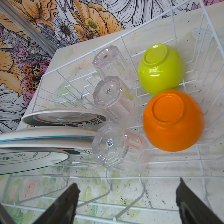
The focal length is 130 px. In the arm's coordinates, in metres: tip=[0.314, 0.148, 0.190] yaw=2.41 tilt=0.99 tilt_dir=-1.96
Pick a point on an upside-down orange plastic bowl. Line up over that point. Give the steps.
Upside-down orange plastic bowl: at (172, 119)
Going straight down, the gripper lands at: (169, 184)
Gap right in the image: about 0.032 m
Gap up in the image: about 0.088 m
Image right, in the arm's axes = (cos(yaw), sin(yaw)) = (cos(2.41), sin(2.41)) = (-0.744, 0.668)
Image up, in the arm's axes = (-sin(yaw), cos(yaw)) = (-0.668, -0.744)
Move = gap right * image right + gap up * image up = 0.032 * (-0.744, 0.668) + 0.088 * (-0.668, -0.744) = (-0.083, -0.044) m
Goal = tip + move = (0.314, 0.148) + (-0.083, -0.044) = (0.231, 0.104) m
Length of the move = sqrt((-0.083)^2 + (-0.044)^2) = 0.094 m
Lined up to begin with (within 0.02 m)? 0.094 >= 0.02, so no
